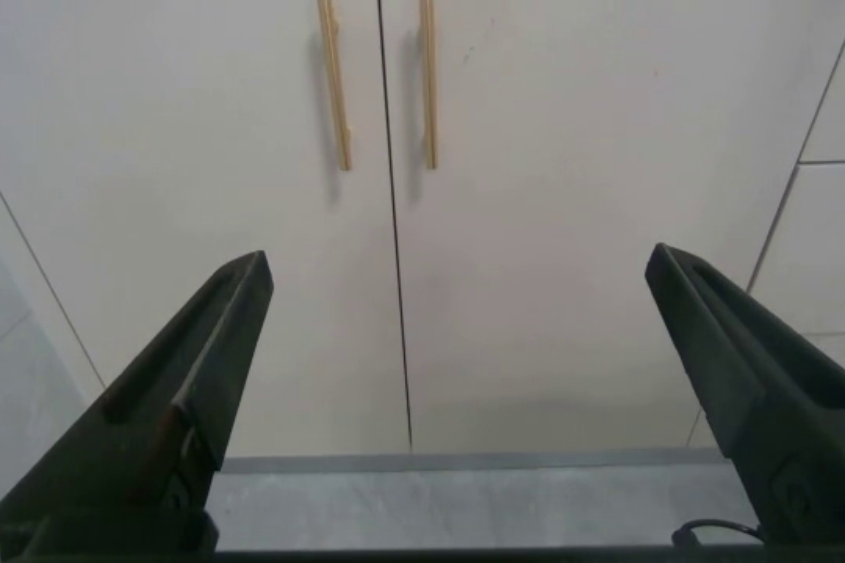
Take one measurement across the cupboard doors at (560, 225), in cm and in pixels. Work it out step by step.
Real size ≈ 37.4 cm
Edge pixels: (398, 225), (769, 225)
Apparent size = 769 − 398 = 371 px
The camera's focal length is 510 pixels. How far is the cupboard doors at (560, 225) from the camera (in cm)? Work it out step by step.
Depth = focal length × real size ÷ apparent size = 510 × 37.4 ÷ 371 = 51.4 cm
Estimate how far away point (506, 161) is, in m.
0.470
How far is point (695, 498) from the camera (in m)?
0.759
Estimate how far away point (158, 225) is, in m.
0.504
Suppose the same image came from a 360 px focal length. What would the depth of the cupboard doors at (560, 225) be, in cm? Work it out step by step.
Depth = focal length × real size ÷ apparent size = 360 × 37.4 ÷ 371 = 36.3 cm
